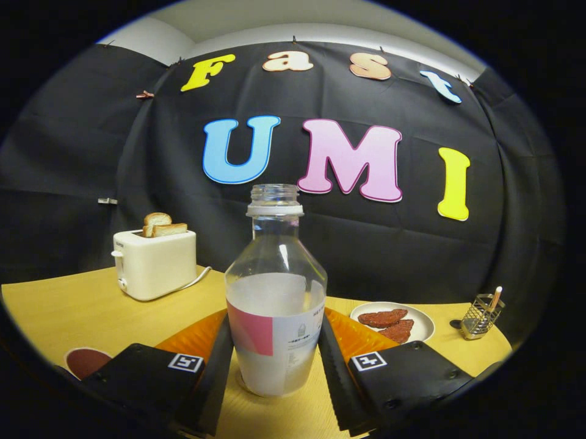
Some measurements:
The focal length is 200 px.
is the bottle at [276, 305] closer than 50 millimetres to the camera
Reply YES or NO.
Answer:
NO.
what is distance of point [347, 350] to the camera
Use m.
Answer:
Estimated at 0.077 metres.
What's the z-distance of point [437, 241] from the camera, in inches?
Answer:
The camera is 20.8 inches from point [437, 241].
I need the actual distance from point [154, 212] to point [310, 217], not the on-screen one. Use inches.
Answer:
~28.2 inches
